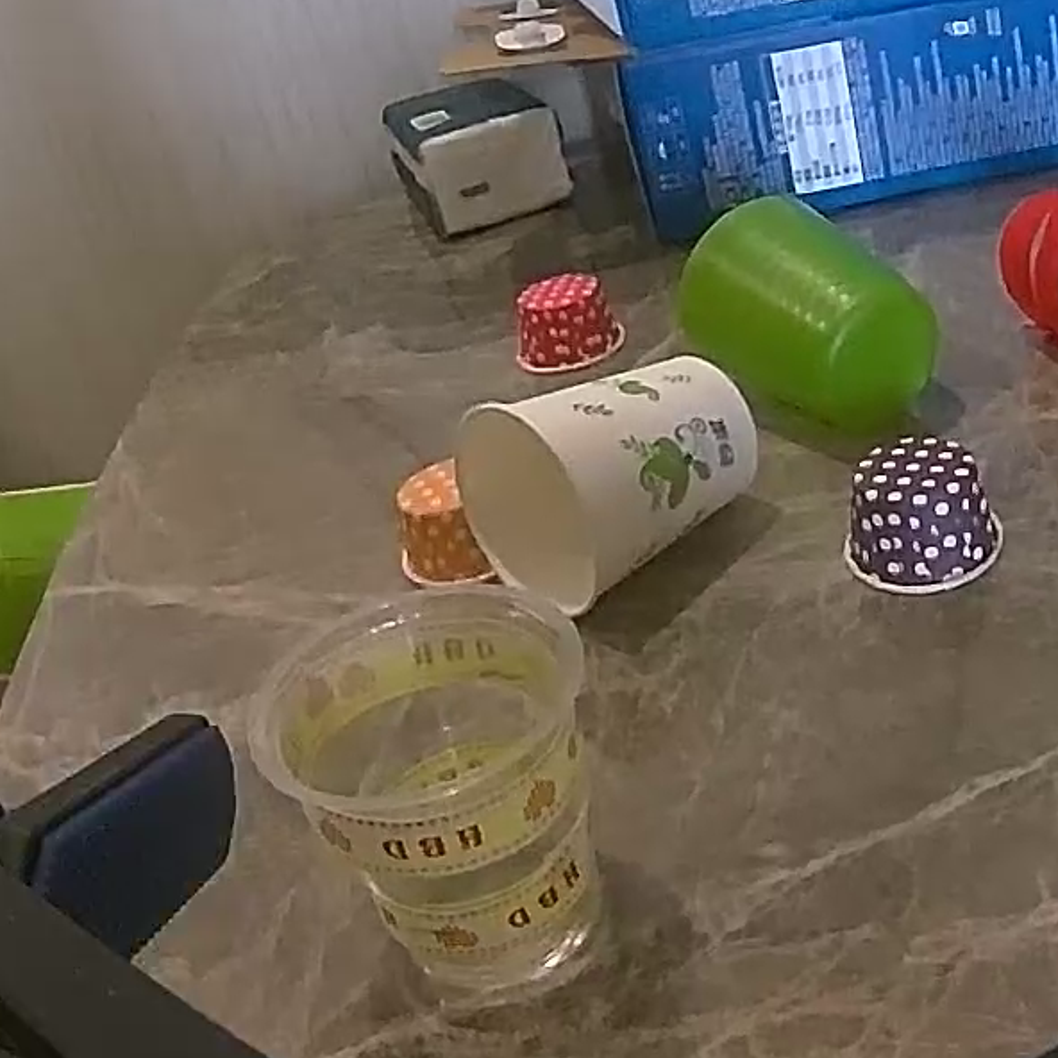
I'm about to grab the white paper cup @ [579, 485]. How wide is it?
2.4 in
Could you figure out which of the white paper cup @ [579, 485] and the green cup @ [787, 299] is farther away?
the green cup
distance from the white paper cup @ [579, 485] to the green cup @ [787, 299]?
5.0 in
